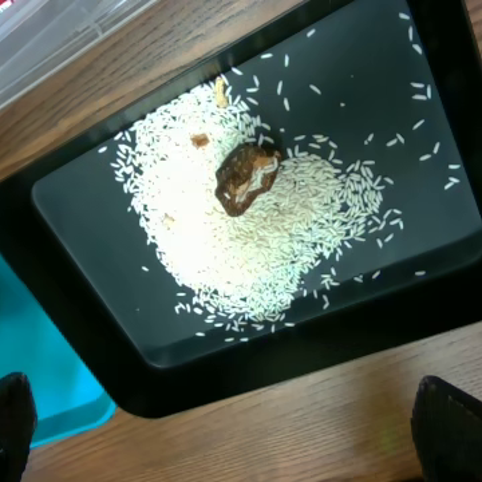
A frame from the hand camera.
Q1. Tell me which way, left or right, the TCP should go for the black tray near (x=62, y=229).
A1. Left.

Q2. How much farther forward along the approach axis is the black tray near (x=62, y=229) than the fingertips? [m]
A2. 0.196 m from the fingertips.

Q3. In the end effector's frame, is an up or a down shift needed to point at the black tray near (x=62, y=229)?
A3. Move down.

